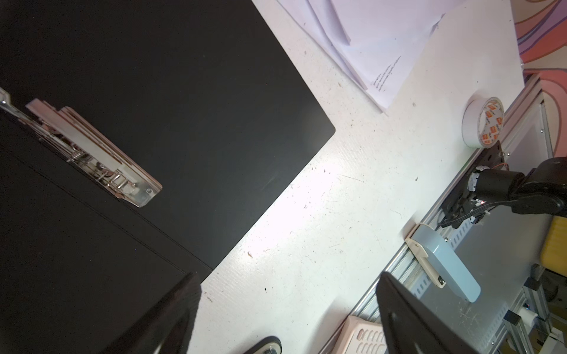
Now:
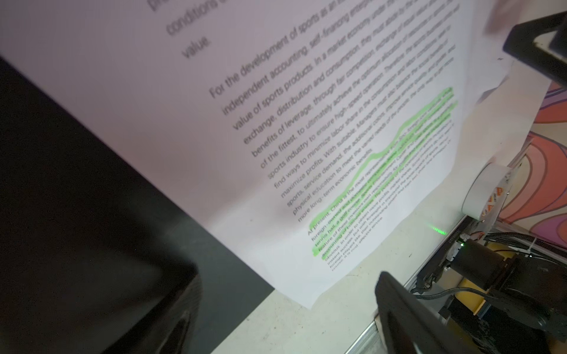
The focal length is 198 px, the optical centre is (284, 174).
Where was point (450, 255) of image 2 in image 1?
[470, 185]
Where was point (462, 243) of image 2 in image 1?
[479, 173]
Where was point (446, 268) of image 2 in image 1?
[473, 200]
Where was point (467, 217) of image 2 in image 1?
[482, 151]
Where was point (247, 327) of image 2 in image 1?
[293, 192]
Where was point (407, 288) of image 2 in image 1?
[435, 218]
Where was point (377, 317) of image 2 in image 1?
[407, 237]
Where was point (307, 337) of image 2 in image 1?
[337, 224]
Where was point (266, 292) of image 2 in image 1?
[298, 169]
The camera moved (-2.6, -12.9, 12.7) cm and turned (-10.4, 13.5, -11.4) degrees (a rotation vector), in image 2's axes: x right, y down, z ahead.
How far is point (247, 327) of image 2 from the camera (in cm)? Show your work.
Same point in image 1: (293, 192)
Lens distortion: small, but non-square pixels can throw off triangulation
Estimated depth: about 13.8 cm
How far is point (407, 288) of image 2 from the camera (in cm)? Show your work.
Same point in image 1: (435, 218)
Lens distortion: small, but non-square pixels can throw off triangulation
Estimated depth: about 33.5 cm
